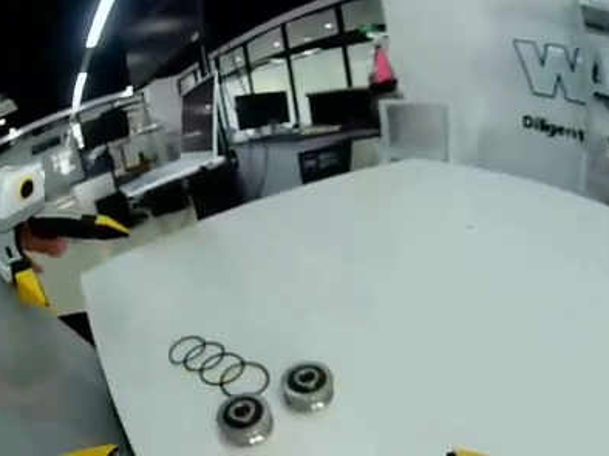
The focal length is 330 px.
1. Please estimate how far the point at (x=146, y=274) lies from the wheels located at (x=308, y=384).
0.380 meters
2. What is the depth value of the wheels located at (x=308, y=384)?
0.230 meters
3. Straight-line distance, the point at (x=294, y=139) to the point at (x=305, y=36)?
2.245 meters
4. Work out how much farther the point at (x=294, y=139) lies from the camera than the point at (x=167, y=294) does.
1.923 meters
5. Report the depth value at the point at (x=374, y=413).
0.215 meters
6. Calculate the distance from the point at (x=224, y=271) to the point at (x=374, y=413).
0.314 meters
